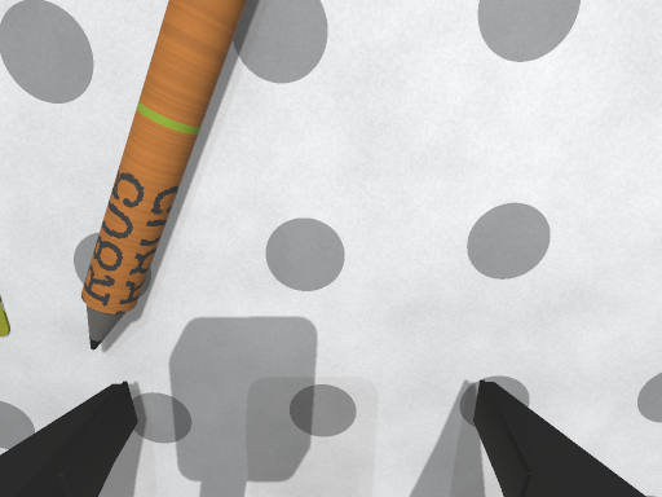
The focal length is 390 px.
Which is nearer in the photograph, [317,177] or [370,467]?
[317,177]

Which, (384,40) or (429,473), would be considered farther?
(429,473)

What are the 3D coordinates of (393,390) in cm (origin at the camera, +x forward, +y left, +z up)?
(12.3, -2.0, -4.4)

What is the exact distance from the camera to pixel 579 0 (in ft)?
0.275

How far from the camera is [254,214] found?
10.3 centimetres

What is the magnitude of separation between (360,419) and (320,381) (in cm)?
2.0

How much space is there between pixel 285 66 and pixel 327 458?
0.122m

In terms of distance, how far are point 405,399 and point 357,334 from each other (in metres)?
0.028

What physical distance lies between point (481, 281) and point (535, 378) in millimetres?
39

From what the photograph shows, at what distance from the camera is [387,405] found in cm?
12.5

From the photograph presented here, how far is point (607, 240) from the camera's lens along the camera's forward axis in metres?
0.103

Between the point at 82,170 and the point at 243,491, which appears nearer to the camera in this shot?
the point at 82,170

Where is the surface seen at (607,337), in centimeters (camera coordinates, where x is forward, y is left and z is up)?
(11.4, -8.0, -2.6)

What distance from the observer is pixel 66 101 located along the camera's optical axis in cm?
9.4

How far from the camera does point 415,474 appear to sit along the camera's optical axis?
0.136 metres

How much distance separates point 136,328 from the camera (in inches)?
4.60

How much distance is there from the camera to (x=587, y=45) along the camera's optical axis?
0.285 feet

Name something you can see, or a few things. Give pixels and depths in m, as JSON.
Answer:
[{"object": "marker", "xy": [157, 154], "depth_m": 0.085}]
